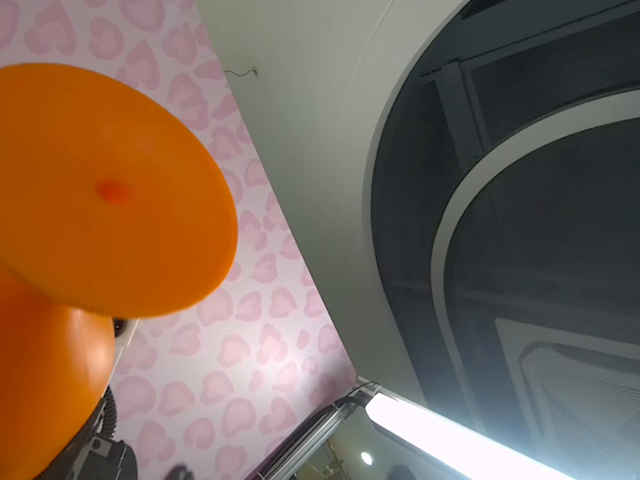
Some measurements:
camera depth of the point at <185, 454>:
770 millimeters
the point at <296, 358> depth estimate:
902 millimeters
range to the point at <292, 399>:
898 millimeters
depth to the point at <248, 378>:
840 millimeters
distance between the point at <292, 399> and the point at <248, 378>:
113 millimeters
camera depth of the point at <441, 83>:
2317 millimeters
